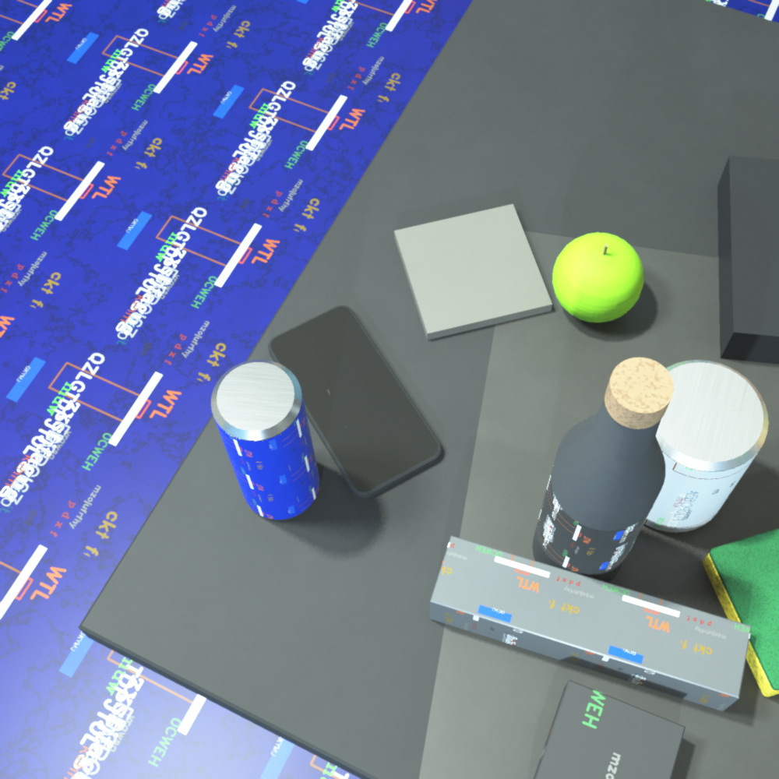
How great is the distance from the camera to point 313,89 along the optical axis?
6.744 ft

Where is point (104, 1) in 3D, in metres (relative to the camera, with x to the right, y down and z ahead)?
(-0.579, -0.789, 2.179)

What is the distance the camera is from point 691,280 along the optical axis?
2.649ft

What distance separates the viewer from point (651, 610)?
0.650 m

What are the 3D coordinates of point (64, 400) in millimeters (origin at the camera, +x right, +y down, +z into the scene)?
(-532, 17, 1752)

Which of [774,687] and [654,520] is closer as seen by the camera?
[774,687]

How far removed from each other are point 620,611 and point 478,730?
0.113 m

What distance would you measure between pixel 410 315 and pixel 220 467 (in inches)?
7.13

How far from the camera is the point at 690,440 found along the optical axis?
0.625 metres

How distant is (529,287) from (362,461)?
185mm

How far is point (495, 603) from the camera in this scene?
0.655m

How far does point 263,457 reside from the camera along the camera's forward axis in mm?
631

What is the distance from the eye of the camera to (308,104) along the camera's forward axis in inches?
80.21

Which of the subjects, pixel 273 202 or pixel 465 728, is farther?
pixel 273 202

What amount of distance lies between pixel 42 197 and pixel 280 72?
1.680 ft

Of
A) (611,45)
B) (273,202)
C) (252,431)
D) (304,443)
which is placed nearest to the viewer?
(252,431)

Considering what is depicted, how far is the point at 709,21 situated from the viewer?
0.932 metres
